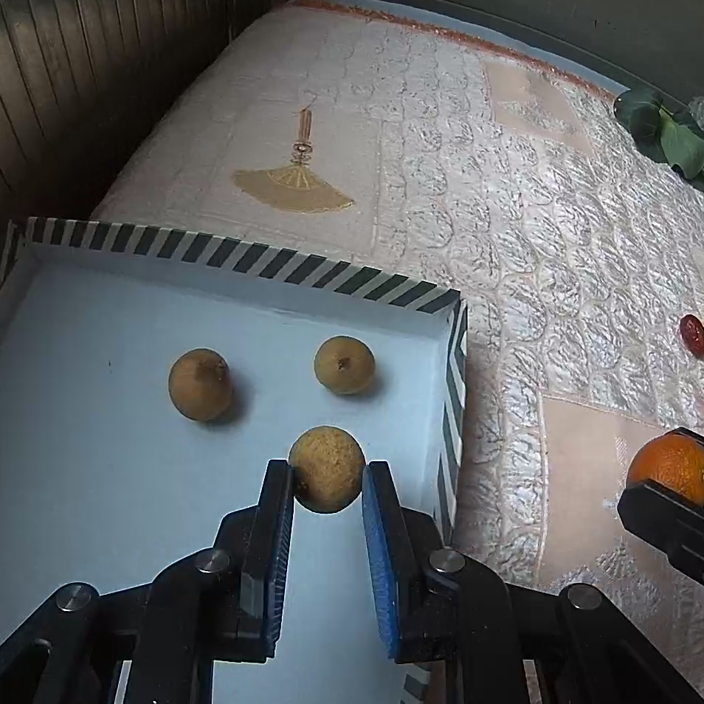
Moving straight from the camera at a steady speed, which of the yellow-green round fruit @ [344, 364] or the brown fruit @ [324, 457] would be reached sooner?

the brown fruit

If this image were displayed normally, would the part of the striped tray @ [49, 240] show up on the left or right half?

left

